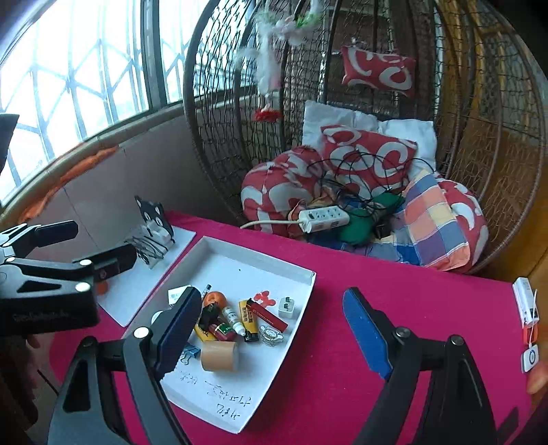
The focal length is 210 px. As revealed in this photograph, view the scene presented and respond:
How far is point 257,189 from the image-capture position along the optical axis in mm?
505

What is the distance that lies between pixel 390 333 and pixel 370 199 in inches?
27.00

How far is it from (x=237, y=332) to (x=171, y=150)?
0.559 m

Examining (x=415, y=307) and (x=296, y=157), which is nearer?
(x=415, y=307)

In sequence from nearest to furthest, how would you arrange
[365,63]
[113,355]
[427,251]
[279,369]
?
1. [113,355]
2. [279,369]
3. [427,251]
4. [365,63]

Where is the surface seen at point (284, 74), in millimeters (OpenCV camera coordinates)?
(47, -595, 636)

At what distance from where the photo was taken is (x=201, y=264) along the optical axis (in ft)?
1.414

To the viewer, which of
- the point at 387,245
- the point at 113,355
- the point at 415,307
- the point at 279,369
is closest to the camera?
the point at 113,355

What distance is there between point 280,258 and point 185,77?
481 mm

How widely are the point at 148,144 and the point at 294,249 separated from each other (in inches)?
19.40

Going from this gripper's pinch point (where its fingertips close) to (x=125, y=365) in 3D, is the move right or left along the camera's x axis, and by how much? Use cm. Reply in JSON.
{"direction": "left", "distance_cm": 5.4}

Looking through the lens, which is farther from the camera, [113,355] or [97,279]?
[97,279]

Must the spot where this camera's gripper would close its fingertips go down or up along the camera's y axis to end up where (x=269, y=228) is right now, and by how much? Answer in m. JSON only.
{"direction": "up", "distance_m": 0.043}

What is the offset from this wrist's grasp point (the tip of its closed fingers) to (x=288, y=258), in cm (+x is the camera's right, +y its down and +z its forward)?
(3.3, 2.2, 30.8)

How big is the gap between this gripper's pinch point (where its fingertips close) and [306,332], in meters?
0.237

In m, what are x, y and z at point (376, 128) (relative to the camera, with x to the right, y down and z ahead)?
(0.434, -0.425, 0.721)

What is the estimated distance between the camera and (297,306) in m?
0.354

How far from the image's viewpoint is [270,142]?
716 mm

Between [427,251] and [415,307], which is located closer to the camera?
[415,307]

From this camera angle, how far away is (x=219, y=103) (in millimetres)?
512

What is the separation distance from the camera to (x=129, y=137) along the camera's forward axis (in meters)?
0.440

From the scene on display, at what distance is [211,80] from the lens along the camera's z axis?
17.72 inches

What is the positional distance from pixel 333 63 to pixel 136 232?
0.947m

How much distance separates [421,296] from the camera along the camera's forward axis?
0.334 meters

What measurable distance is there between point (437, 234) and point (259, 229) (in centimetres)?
44.8

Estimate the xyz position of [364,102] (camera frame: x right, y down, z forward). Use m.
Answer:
(0.403, -0.560, 0.732)

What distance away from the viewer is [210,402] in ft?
0.748
